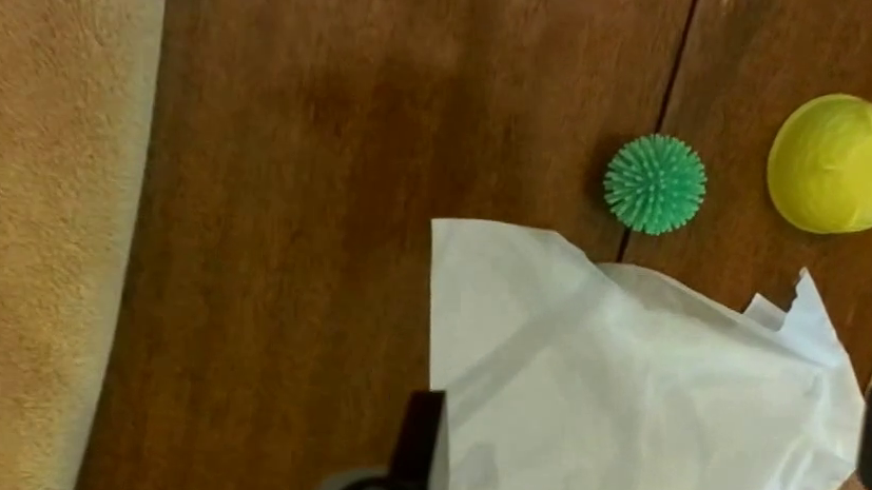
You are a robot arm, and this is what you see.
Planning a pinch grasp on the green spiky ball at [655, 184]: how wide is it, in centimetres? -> 3.9 cm.
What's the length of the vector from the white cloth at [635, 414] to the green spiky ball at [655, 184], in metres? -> 0.105 m.
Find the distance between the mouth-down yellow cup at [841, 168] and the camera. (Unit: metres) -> 0.304 m.
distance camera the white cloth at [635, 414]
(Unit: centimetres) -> 34.2 cm.
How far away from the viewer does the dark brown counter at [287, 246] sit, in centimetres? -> 30.6 cm.
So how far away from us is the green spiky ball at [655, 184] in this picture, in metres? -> 0.296 m.
